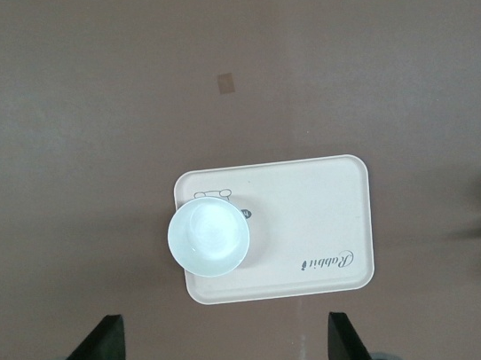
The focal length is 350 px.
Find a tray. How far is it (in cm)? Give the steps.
Location: (318, 214)
Endpoints: (268, 163), (283, 297)
Apparent size = √((283 - 268)² + (297 - 163)²) = 135 px
Actual size ≈ 22.1 cm
Distance = focal length · actual size / apparent size = 350 · 22.1 / 135 = 57.3 cm
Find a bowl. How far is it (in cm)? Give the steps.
Location: (208, 236)
Endpoints: (168, 237), (249, 237)
Apparent size = 249 - 168 = 81 px
Actual size ≈ 11.8 cm
Distance = focal length · actual size / apparent size = 350 · 11.8 / 81 = 51.0 cm
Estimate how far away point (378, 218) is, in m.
0.553
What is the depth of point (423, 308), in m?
0.569
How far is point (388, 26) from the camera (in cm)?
51.8
